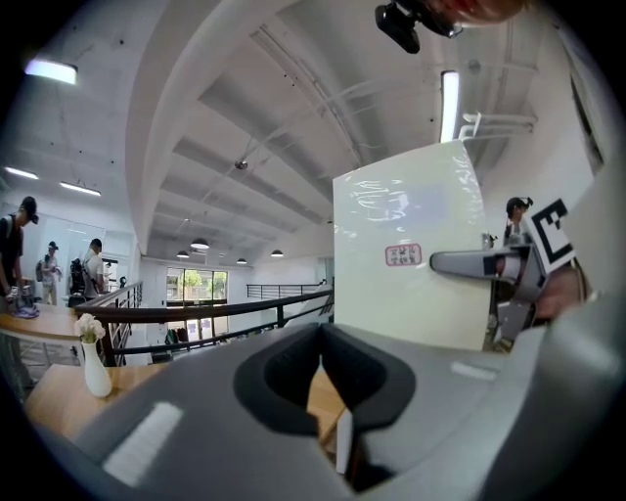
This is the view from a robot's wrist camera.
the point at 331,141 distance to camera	235.4 centimeters.
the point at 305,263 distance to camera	642.9 centimeters.
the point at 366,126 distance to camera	188.7 centimeters.
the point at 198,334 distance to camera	614.6 centimeters.
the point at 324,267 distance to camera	639.5 centimeters.
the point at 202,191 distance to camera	339.6 centimeters.
